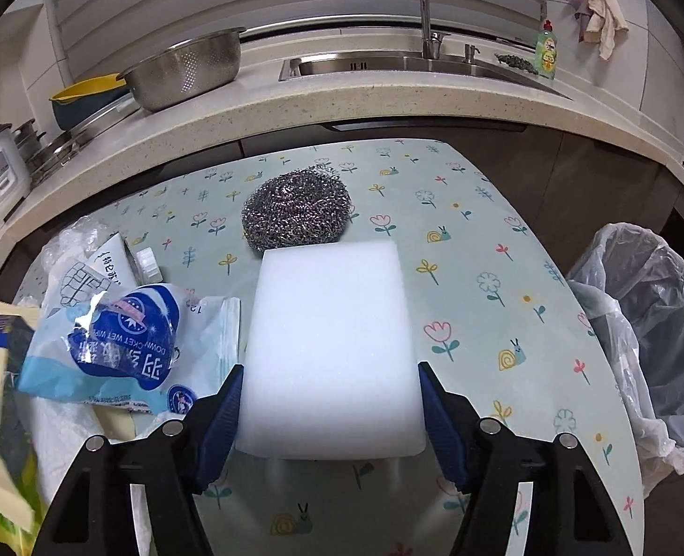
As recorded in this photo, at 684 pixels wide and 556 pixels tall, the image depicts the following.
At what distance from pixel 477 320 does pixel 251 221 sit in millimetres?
152

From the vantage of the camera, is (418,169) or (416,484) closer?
(416,484)

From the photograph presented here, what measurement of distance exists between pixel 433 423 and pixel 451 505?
5.1cm

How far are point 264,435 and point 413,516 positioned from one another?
73mm

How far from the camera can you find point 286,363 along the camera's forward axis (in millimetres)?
107

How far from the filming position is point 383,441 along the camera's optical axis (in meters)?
0.09

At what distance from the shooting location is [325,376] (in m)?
0.10

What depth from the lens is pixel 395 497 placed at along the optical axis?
96 millimetres

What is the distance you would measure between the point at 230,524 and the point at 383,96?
0.39 metres

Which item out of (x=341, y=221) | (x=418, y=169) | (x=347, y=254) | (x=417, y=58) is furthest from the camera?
(x=417, y=58)

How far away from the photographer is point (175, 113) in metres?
0.33

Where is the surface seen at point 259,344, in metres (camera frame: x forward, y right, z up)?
(0.113, -0.033, -0.027)

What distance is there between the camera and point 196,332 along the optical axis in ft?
0.49

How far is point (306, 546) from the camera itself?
82mm

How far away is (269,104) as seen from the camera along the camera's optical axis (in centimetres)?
27.8

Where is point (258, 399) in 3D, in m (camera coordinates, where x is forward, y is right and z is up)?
(0.099, -0.031, -0.045)

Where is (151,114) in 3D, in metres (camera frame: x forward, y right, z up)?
(0.405, -0.359, 0.323)

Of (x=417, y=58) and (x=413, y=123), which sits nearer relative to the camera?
(x=413, y=123)

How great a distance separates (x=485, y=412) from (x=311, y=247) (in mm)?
119

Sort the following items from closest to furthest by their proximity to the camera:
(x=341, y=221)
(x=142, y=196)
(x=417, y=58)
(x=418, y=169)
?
(x=341, y=221), (x=418, y=169), (x=142, y=196), (x=417, y=58)

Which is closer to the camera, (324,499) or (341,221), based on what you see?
(324,499)

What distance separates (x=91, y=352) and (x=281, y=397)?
0.296ft

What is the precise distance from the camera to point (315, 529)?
0.289 ft
